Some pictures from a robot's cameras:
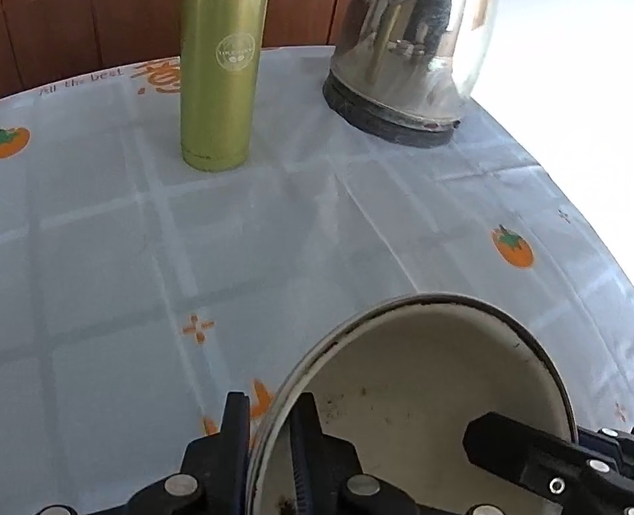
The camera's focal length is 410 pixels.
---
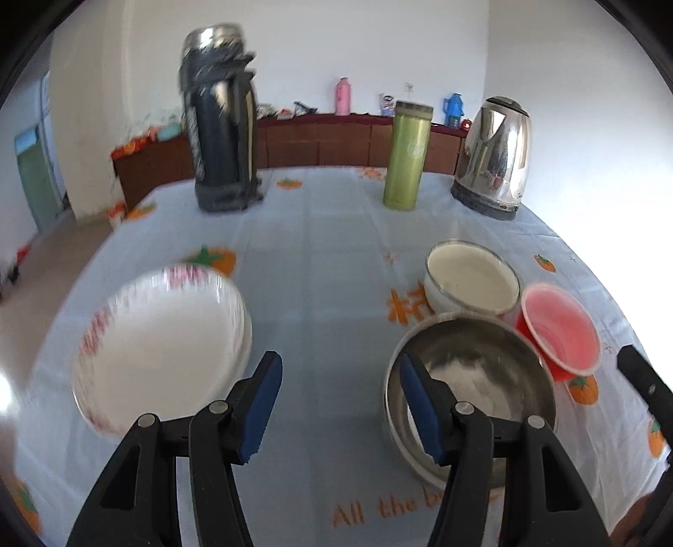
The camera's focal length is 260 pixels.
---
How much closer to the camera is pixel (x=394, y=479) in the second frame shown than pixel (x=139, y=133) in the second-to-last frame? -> 210 mm.
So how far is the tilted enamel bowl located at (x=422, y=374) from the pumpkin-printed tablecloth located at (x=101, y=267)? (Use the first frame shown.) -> 227 mm.
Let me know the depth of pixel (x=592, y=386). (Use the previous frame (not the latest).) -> 284 mm.
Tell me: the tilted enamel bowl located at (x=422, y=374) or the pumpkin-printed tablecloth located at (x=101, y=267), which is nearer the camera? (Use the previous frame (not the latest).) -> The tilted enamel bowl.
